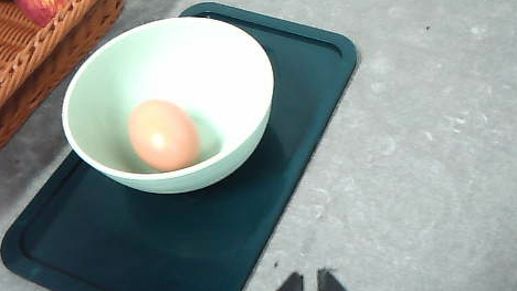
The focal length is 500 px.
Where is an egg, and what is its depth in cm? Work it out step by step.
Pixel: (164, 133)
Opposite edges: (132, 145), (196, 124)
Size in pixels = sqrt((196 - 132)^2 + (145 - 124)^2) = 67 px
Actual size ≈ 4.3 cm
Distance from the camera = focal length * actual size / size in pixels = 500 * 4.3 / 67 = 32.1 cm
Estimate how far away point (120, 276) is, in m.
0.317
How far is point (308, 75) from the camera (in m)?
0.399
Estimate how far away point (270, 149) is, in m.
0.362
